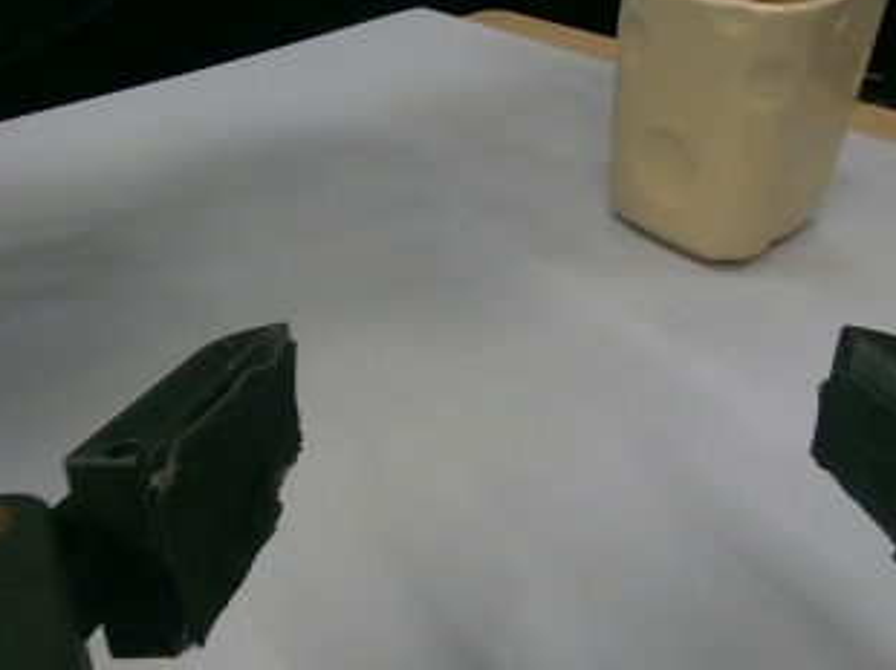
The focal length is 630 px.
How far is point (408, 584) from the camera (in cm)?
17.8
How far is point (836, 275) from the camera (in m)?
0.271
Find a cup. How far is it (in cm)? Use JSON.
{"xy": [738, 70], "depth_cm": 22.1}
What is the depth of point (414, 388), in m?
0.235
